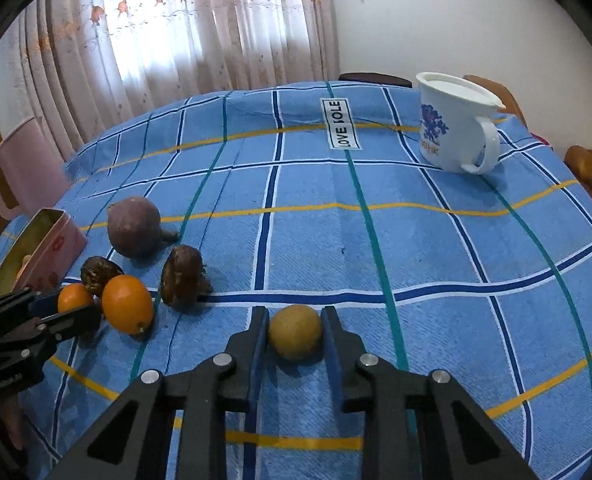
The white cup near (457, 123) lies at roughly 176mm from the camera.
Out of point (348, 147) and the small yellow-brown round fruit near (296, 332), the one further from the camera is point (348, 147).
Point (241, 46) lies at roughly 1097mm from the camera.
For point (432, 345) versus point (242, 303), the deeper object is point (242, 303).
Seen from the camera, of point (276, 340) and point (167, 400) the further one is point (276, 340).
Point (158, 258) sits 172mm from the camera.
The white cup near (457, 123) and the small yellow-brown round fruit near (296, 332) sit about 233mm from each other.
